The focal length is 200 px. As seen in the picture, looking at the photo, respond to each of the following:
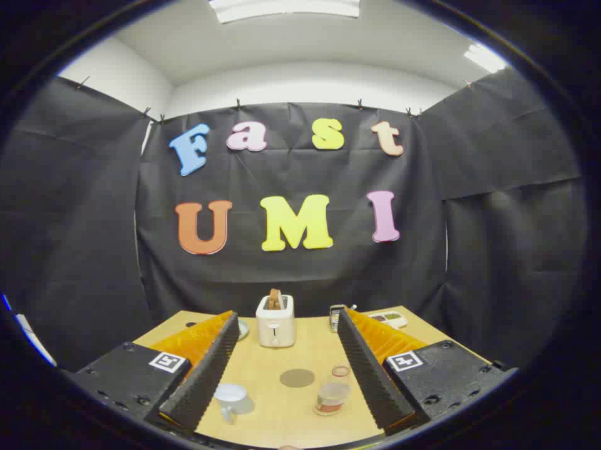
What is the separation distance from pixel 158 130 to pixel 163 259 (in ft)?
3.266

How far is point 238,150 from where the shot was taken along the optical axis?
3.392ft

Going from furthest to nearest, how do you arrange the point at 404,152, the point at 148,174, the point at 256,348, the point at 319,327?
the point at 404,152 → the point at 148,174 → the point at 319,327 → the point at 256,348

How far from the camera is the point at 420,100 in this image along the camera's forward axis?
1.199m

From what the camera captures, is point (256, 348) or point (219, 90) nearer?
point (256, 348)

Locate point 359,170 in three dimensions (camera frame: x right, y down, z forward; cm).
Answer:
(31.9, -33.6, 104.7)

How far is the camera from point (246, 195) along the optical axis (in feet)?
3.278

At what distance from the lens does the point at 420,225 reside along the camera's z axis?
103.0 cm

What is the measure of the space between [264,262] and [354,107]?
1241 mm

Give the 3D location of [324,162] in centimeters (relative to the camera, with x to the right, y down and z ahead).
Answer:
(13.2, -38.2, 104.8)

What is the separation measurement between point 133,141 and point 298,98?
1117 mm

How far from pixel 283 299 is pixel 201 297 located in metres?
0.469

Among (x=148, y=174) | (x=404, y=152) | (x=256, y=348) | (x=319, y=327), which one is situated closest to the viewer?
(x=256, y=348)

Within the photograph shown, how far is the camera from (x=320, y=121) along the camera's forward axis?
1087mm

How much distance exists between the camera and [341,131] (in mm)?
1086

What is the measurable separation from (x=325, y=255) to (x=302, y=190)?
15.05 inches

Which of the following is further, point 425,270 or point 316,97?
point 316,97

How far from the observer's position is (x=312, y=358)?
0.495 m

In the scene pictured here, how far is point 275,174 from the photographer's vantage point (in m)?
1.023

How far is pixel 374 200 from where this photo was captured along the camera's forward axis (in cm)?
102.3

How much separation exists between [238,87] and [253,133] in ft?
2.011

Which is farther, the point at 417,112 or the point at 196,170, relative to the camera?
the point at 417,112

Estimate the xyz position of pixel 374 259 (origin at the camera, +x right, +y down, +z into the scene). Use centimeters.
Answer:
(38.0, 19.5, 98.7)
